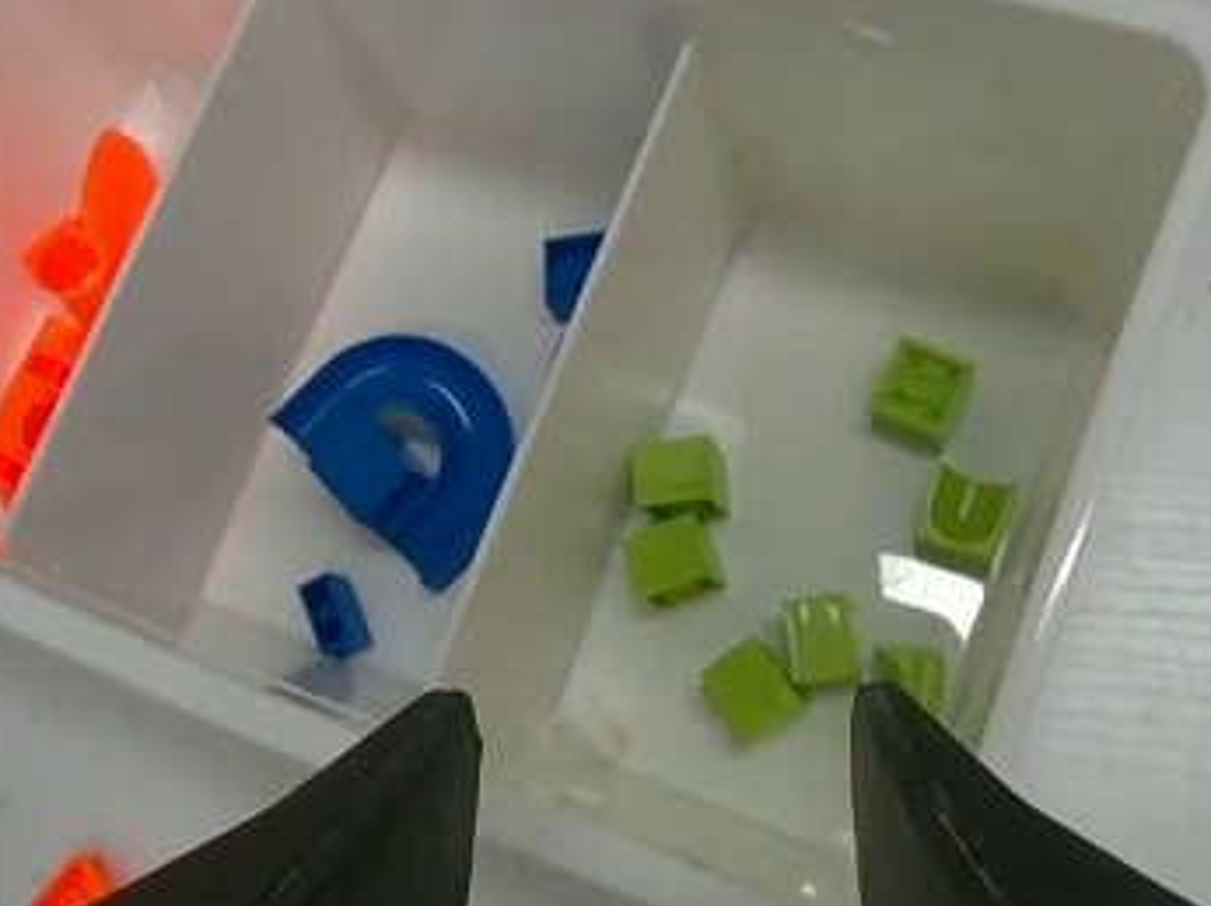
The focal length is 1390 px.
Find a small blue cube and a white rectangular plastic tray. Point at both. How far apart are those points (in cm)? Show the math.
Small blue cube: at (334, 606), depth ≈ 28.4 cm
White rectangular plastic tray: at (404, 57), depth ≈ 28.8 cm
Gap across the image ≈ 11.5 cm
Depth gap = 28.8 - 28.4 = 0.4 cm
Straight-line distance = √(gap across the image² + depth gap²) = √(11.5² + 0.4²) = 11.5 cm
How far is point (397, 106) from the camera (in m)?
0.308
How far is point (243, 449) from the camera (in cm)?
30.1
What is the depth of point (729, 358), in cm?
29.1
